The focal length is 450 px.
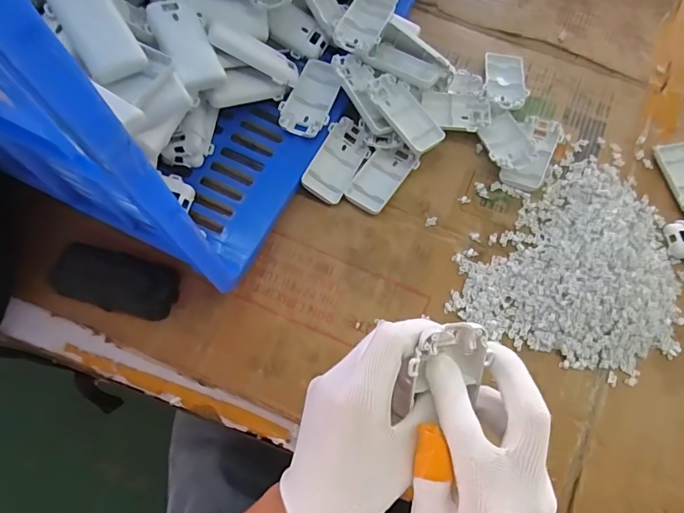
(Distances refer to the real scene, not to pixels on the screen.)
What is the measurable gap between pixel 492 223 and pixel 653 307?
0.579 ft

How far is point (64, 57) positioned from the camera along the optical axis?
7.01 inches

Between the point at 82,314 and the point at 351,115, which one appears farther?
the point at 351,115

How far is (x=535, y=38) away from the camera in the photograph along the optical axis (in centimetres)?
56.1

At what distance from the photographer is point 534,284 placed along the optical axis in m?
0.436

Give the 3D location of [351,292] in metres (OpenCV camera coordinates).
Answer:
(0.010, 0.036, 0.454)

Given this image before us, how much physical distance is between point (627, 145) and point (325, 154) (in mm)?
350

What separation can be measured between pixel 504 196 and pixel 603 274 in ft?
0.425

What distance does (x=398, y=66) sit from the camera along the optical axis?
1.652ft

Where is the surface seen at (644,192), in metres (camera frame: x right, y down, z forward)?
(0.341, -0.072, 0.481)

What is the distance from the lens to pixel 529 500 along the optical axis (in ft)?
0.749

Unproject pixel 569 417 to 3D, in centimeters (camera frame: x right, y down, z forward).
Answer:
(21.3, 15.1, 40.6)

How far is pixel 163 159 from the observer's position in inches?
17.60

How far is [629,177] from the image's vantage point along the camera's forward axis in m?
0.483

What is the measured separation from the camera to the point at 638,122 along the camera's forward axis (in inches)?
20.03

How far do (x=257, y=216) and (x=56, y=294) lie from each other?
20.2 centimetres

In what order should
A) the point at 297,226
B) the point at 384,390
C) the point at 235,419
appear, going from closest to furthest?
the point at 384,390 < the point at 235,419 < the point at 297,226

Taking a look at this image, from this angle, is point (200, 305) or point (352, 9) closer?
point (200, 305)

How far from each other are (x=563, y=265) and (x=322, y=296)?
24.4 cm

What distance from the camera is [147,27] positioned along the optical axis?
429 millimetres

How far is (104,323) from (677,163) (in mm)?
629

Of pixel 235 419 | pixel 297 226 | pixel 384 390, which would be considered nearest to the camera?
pixel 384 390

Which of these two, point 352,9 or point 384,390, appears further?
point 352,9
